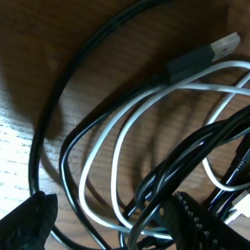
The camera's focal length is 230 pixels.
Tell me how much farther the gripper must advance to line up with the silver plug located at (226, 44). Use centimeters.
4.3cm
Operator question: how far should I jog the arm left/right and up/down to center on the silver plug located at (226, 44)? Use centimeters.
Right: 5.6cm / up: 6.0cm
